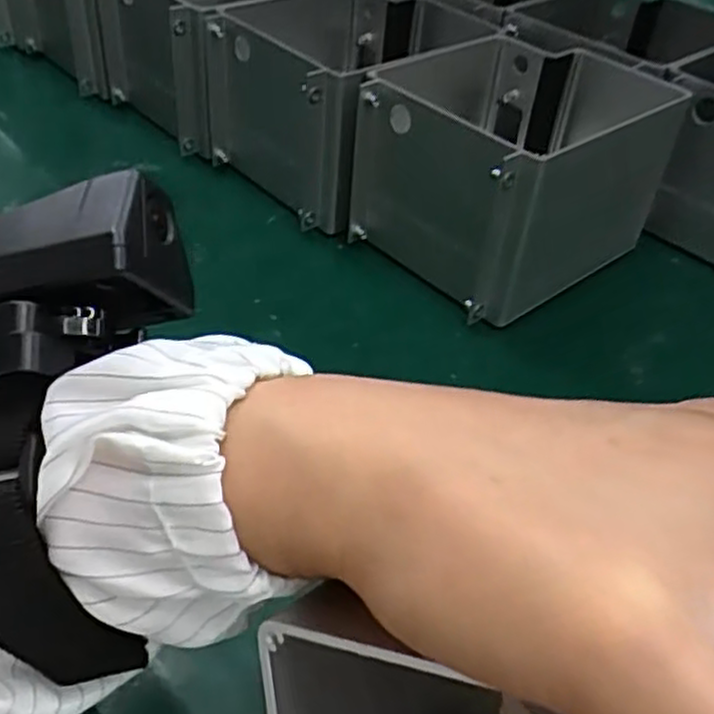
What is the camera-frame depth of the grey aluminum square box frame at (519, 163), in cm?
47.3
